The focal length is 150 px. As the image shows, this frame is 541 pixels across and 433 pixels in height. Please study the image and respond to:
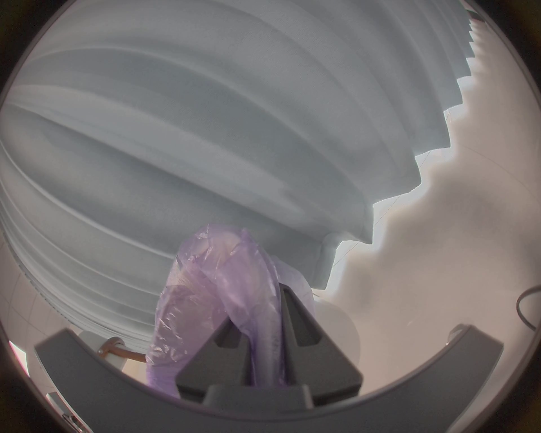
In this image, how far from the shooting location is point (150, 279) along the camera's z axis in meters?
0.296

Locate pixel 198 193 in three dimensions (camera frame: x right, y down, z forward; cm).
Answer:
(-13.8, -4.6, 26.3)

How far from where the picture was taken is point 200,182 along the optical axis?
10.00 inches

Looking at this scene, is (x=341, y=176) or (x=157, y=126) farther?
(x=341, y=176)

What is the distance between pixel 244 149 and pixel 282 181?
0.212ft

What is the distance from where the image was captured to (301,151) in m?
0.223

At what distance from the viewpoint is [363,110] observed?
7.03 inches

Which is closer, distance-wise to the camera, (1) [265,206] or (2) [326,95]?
(2) [326,95]

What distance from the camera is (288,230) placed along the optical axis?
36.2cm

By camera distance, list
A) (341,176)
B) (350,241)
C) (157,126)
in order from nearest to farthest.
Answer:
(157,126), (341,176), (350,241)

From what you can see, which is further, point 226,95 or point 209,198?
point 209,198

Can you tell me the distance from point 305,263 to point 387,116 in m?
0.384

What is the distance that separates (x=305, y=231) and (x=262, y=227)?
4.92 inches

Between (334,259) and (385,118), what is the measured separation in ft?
1.395

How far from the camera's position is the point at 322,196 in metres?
0.241

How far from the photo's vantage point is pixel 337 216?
274 mm

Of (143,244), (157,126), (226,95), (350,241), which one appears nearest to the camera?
(157,126)

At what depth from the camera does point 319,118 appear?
0.212 meters

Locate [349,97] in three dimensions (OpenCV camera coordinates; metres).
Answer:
(0.122, -0.183, 0.166)

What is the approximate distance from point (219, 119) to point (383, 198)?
0.489 metres

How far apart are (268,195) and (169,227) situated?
0.196 metres

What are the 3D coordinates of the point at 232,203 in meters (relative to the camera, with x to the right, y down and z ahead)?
(-0.077, -0.028, 0.295)

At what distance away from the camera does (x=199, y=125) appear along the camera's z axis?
14.2 centimetres
